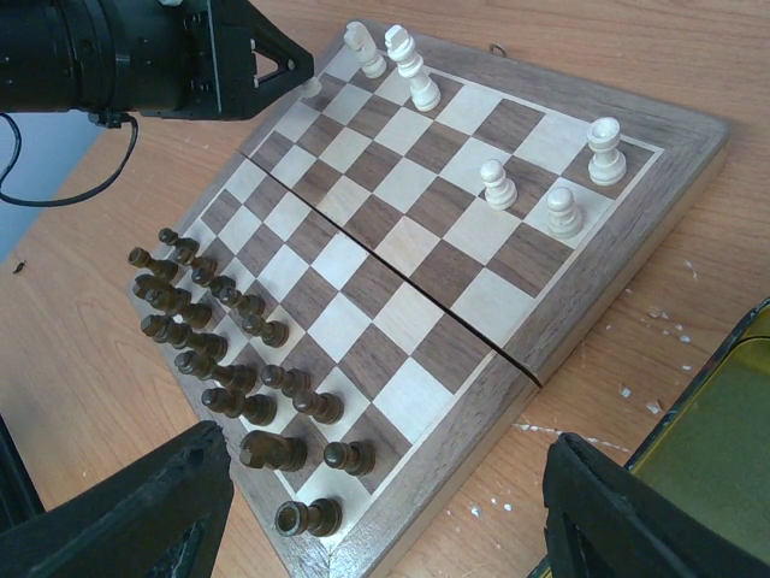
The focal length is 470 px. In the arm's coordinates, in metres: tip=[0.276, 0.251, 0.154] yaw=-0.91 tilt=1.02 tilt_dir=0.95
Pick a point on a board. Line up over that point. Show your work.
Board: at (431, 306)
Where the gripper would land: (532, 490)
Offset right in the picture: about -0.033 m
Offset up in the picture: about 0.086 m
Picture right, in the arm's axes = (cos(yaw), sin(yaw)) = (cos(-0.91), sin(-0.91)) = (0.614, -0.790)
Picture up, in the arm's axes = (-sin(yaw), cos(yaw)) = (0.790, 0.614)
Move = offset right * picture right + offset up * picture up = -0.033 * (0.614, -0.790) + 0.086 * (0.790, 0.614) = (0.048, 0.079) m
Target = tip + move = (0.276, 0.251) + (0.048, 0.079) = (0.324, 0.330) m
Length of the move = sqrt(0.048^2 + 0.079^2) = 0.092 m
Lined up before moving (within 0.02 m)? 0.092 >= 0.02, so no
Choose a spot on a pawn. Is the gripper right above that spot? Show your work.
Pawn: at (501, 193)
Where the gripper would land: (532, 490)
Offset right in the picture: about 0.012 m (measured parallel to the ground, though from here the point appears left of the landing spot)
Offset up in the picture: about 0.134 m
Picture right, in the arm's axes = (cos(yaw), sin(yaw)) = (cos(-0.91), sin(-0.91)) = (0.614, -0.790)
Picture up, in the arm's axes = (-sin(yaw), cos(yaw)) = (0.790, 0.614)
Move = offset right * picture right + offset up * picture up = 0.012 * (0.614, -0.790) + 0.134 * (0.790, 0.614) = (0.113, 0.073) m
Target = tip + move = (0.276, 0.251) + (0.113, 0.073) = (0.389, 0.324) m
Length of the move = sqrt(0.113^2 + 0.073^2) = 0.135 m
Lined up (within 0.02 m)? 0.135 >= 0.02, so no
